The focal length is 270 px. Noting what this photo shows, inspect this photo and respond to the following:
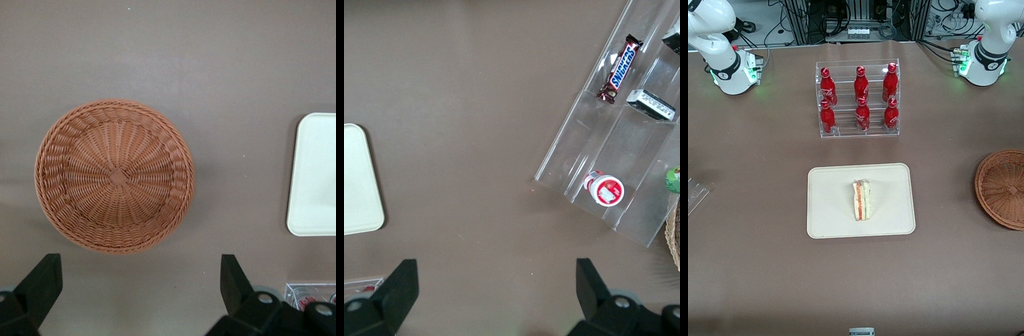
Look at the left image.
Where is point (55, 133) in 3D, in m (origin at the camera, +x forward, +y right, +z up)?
(0.481, -0.200, 0.062)

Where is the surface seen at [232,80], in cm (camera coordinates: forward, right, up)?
(53.5, 12.5, 17.1)

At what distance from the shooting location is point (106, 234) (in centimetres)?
54.0

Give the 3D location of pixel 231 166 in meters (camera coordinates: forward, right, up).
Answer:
(0.567, 0.132, 0.004)

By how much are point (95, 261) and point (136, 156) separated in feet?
0.823

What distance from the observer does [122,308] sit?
2.007 feet

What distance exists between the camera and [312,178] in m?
0.582

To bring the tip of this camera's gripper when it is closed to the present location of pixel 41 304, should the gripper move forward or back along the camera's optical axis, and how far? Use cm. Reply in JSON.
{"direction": "back", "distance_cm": 4.0}

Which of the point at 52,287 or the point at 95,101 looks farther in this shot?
the point at 95,101

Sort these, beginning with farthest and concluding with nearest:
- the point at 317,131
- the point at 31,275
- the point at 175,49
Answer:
the point at 317,131 → the point at 175,49 → the point at 31,275

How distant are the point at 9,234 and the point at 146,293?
321 mm

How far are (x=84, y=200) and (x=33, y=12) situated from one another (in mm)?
360

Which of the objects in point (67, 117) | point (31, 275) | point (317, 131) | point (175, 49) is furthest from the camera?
point (317, 131)

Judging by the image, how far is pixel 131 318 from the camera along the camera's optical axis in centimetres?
61.8

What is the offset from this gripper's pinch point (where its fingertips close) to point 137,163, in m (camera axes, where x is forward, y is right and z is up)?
(0.378, -0.046, 0.064)

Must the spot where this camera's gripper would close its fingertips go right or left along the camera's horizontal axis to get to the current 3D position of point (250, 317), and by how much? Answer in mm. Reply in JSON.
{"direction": "right", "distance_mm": 43}

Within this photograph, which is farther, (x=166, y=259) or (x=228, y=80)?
(x=166, y=259)

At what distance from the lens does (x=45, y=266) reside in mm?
128

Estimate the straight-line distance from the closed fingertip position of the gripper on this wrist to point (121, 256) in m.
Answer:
0.455

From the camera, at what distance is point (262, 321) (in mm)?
90

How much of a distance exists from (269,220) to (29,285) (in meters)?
0.562

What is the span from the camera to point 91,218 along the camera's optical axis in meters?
0.552

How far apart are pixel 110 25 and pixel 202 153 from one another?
298 millimetres

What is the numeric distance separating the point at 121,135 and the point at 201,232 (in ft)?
0.877

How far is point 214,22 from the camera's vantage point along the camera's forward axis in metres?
0.514

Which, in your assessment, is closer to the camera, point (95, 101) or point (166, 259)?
point (95, 101)

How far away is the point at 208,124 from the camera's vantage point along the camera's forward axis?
1.797 feet
